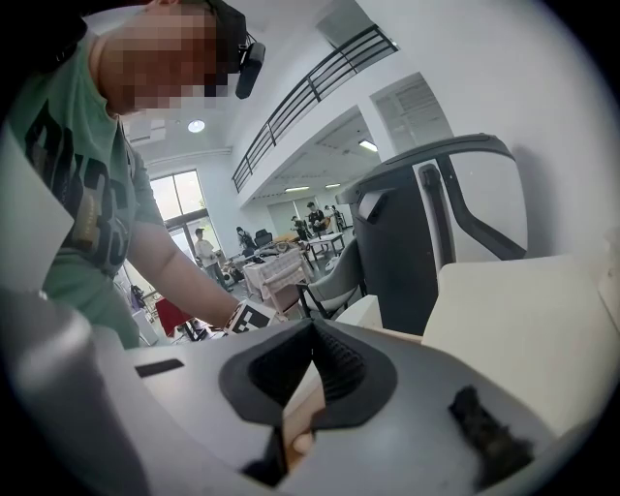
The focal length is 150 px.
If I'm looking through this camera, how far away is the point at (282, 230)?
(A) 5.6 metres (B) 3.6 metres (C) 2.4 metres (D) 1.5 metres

A

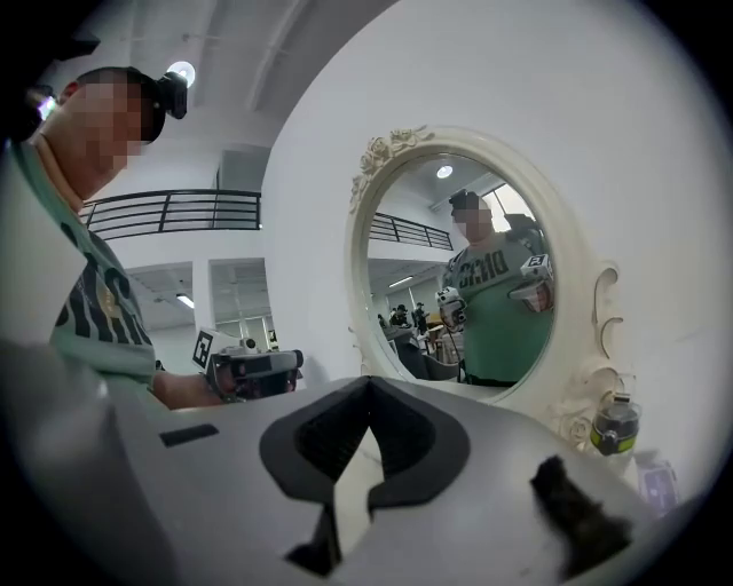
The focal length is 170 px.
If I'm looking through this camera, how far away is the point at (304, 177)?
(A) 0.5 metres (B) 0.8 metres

B

